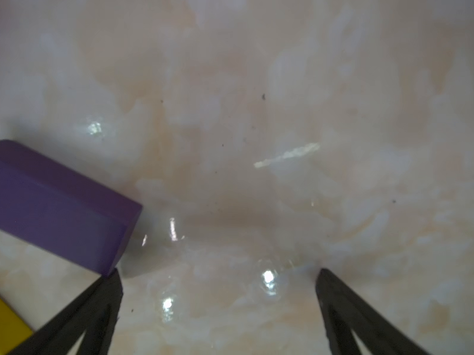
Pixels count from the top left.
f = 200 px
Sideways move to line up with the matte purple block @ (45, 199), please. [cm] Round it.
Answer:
Left by 6 cm
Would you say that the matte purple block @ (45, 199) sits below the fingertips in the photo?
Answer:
No
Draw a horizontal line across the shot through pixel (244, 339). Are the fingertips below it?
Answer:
No
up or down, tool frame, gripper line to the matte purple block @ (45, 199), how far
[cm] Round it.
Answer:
Up by 5 cm
